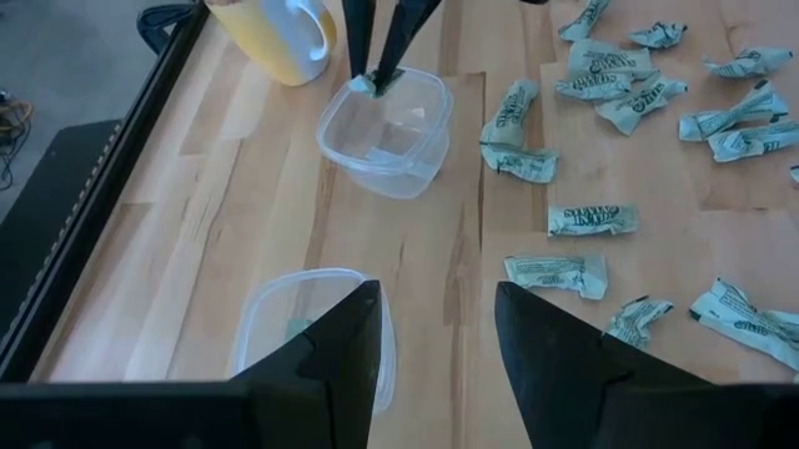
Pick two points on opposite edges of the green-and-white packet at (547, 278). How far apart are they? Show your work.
Real span ~ 5.5 cm
Endpoints: (508, 278), (606, 278)
Span in the image = 606 - 508 = 98 px
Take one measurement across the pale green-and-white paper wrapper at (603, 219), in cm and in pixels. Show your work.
Real span ~ 5.3 cm
Endpoints: (548, 221), (636, 219)
Span in the image = sqrt((636 - 548)**2 + (221 - 219)**2) = 88 px
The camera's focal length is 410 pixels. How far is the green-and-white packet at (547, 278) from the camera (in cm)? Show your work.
Distance from the camera = focal length * real span / span in the image = 410 * 5.5 / 98 = 23.0 cm
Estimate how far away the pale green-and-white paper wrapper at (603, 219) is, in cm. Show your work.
Distance from the camera = focal length * real span / span in the image = 410 * 5.3 / 88 = 24.7 cm
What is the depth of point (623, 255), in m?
0.24
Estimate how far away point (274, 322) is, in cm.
28.8
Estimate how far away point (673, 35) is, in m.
0.30
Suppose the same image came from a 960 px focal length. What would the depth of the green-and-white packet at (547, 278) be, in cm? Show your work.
Distance from the camera = focal length * real span / span in the image = 960 * 5.5 / 98 = 53.9 cm
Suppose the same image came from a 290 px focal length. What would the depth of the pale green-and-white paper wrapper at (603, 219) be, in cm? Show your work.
Distance from the camera = focal length * real span / span in the image = 290 * 5.3 / 88 = 17.5 cm
